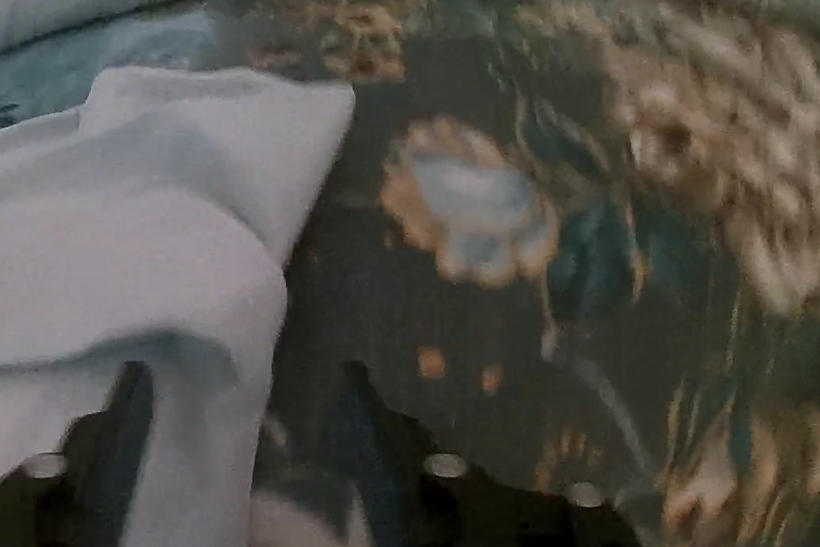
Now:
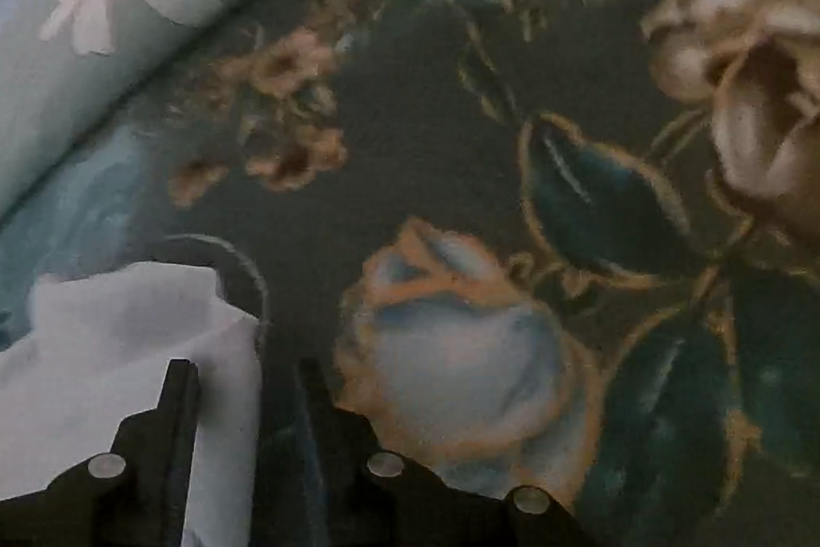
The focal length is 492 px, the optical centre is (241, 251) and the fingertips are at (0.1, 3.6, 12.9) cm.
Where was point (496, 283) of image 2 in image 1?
[494, 157]
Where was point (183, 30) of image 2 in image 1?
out of view
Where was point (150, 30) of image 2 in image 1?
out of view
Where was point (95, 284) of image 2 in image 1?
[189, 77]
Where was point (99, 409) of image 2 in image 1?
[135, 180]
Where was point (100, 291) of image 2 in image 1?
[192, 82]
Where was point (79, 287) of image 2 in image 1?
[168, 76]
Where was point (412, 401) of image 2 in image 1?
[437, 198]
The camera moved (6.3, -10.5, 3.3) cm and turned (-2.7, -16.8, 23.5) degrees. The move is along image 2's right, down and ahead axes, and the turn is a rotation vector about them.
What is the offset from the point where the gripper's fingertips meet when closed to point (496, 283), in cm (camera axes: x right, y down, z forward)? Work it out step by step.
Match in image 1: (494, 157)
Lens distortion: too large to triangulate
Estimated depth ≈ 11.3 cm
Right of the camera ≈ 6.5 cm
Down from the camera ≈ 0.8 cm
From the fingertips = (right, down, depth) - fingertips = (6.5, 0.8, 11.3) - (0.1, 3.6, 12.9) = (6.4, -2.8, -1.6) cm
Between the fingers? no
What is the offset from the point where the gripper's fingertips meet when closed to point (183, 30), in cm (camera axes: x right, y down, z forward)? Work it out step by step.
Match in image 1: out of view, so can't triangulate
Estimated depth ≈ 25.6 cm
Right of the camera ≈ -3.3 cm
Down from the camera ≈ -12.5 cm
From the fingertips = (right, down, depth) - fingertips = (-3.3, -12.5, 25.6) - (0.1, 3.6, 12.9) = (-3.4, -16.1, 12.7) cm
Between the fingers? no
